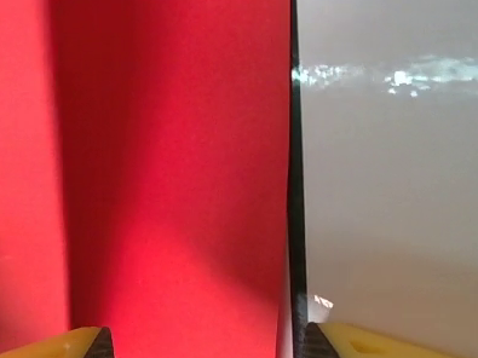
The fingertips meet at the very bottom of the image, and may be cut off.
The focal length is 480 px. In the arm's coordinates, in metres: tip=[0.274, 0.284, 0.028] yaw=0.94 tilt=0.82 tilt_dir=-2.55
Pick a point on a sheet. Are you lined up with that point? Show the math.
Sheet: at (176, 182)
Where the gripper would land, going straight down: (255, 322)
Gap right in the image: about -0.022 m
Gap up in the image: about 0.028 m
Image right, in the arm's axes = (cos(yaw), sin(yaw)) = (cos(0.94), sin(0.94)) = (0.590, 0.808)
Image up, in the arm's axes = (-sin(yaw), cos(yaw)) = (-0.808, 0.590)
Move = gap right * image right + gap up * image up = -0.022 * (0.590, 0.808) + 0.028 * (-0.808, 0.590) = (-0.036, -0.001) m
New position = tip + move = (0.274, 0.284) + (-0.036, -0.001) = (0.238, 0.283) m
Distance to move = sqrt((-0.036)^2 + (-0.001)^2) = 0.036 m
Lined up (within 0.02 m)? 0.036 >= 0.02, so no
